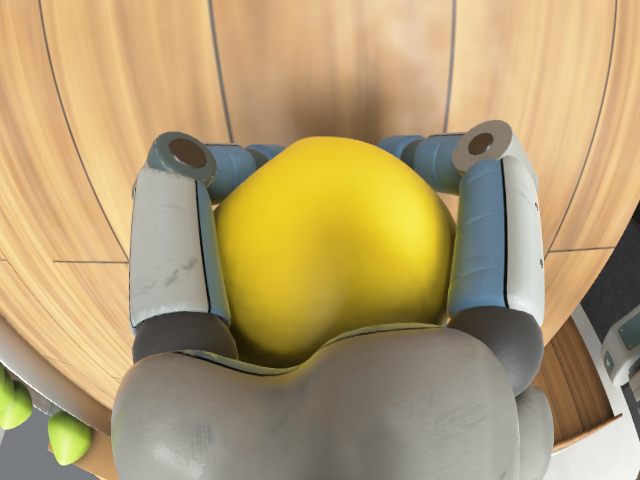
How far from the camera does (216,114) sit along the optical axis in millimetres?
150

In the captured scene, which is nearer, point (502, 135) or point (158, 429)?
point (158, 429)

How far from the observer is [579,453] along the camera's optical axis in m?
1.178

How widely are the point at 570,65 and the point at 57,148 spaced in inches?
13.64

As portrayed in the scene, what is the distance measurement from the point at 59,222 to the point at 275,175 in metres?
0.255

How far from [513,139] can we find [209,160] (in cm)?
8.6

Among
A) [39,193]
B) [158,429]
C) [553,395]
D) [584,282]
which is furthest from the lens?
[553,395]

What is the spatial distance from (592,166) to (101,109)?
33.9cm

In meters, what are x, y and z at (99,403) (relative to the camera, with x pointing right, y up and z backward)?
(-0.619, -0.459, -0.601)

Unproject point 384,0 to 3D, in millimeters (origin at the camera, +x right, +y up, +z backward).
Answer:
(31, 114, -110)

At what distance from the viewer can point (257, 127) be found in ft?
0.509

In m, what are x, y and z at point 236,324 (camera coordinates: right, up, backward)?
(-0.019, -0.019, -0.065)

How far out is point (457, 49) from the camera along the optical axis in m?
0.122

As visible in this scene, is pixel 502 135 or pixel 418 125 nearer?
pixel 502 135

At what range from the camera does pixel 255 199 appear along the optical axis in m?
0.071

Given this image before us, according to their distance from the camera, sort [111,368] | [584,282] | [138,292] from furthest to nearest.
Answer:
[111,368] > [584,282] > [138,292]

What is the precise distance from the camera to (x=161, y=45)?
122mm

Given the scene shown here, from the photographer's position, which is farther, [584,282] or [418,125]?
[584,282]

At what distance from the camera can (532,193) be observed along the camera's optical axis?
61mm

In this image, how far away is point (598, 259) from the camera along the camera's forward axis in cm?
21.3

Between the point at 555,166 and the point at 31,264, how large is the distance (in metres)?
0.513

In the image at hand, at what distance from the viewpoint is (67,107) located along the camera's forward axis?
0.450 feet

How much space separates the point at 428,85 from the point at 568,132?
0.107 m
